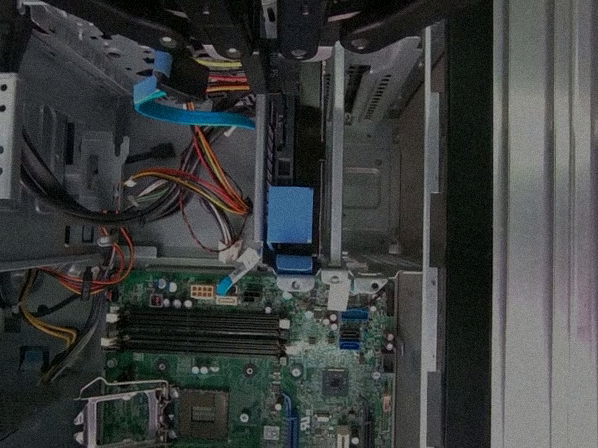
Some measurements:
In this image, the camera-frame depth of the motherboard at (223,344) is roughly three hundred five millimetres.
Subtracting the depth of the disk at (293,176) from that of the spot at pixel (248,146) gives one hundred fifty-three millimetres.
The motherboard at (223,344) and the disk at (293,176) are one hundred eighty-eight millimetres apart.
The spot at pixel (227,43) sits one hundred six millimetres from the camera.
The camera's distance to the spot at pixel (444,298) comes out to one hundred fifty-three millimetres.
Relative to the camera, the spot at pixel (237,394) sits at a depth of three hundred eight millimetres.
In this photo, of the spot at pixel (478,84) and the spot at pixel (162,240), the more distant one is the spot at pixel (162,240).
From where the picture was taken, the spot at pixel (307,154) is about one hundred seventy-six millimetres away.
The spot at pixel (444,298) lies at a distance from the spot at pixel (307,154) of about eighty-eight millimetres.
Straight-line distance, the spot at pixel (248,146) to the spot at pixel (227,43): two hundred twenty-five millimetres.
